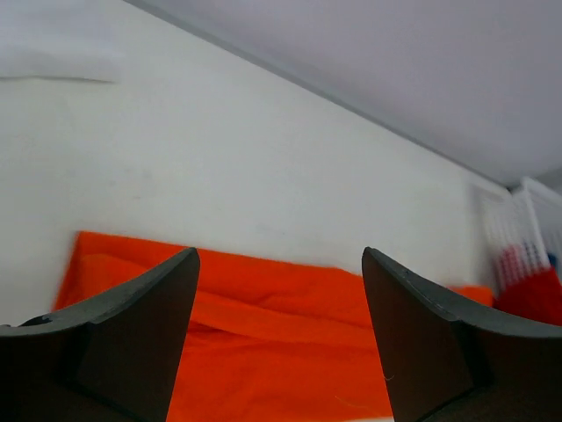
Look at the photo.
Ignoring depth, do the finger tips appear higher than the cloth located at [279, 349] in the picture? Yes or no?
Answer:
yes
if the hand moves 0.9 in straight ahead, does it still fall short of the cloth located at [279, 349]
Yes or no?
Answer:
yes
